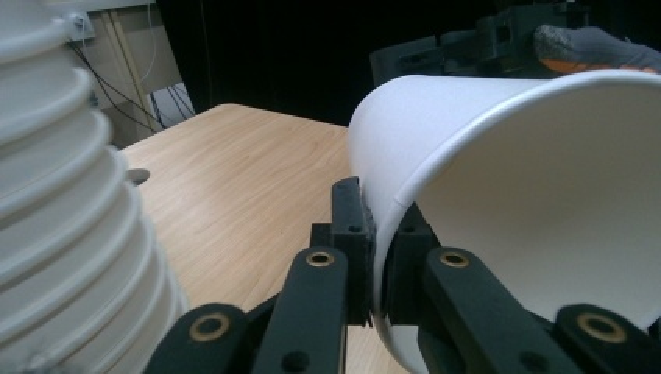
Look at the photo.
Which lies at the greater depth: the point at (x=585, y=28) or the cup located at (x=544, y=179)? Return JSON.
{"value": "point at (x=585, y=28)"}
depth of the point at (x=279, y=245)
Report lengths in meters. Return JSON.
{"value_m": 0.312}
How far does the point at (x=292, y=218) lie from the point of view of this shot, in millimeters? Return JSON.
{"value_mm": 343}
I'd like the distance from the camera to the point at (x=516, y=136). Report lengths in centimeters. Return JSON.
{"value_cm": 14.1}
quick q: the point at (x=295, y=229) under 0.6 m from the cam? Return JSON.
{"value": true}
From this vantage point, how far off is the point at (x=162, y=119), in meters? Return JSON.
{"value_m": 1.732}
